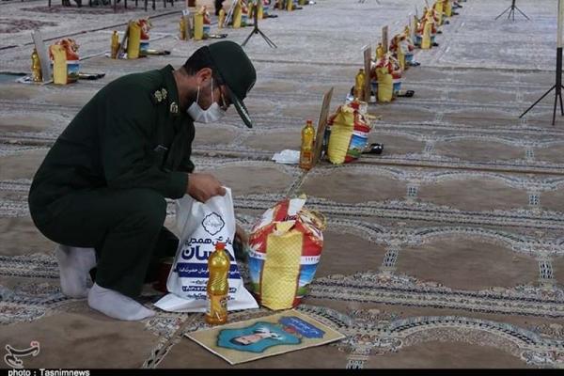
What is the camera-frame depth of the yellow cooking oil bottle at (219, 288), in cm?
286.1
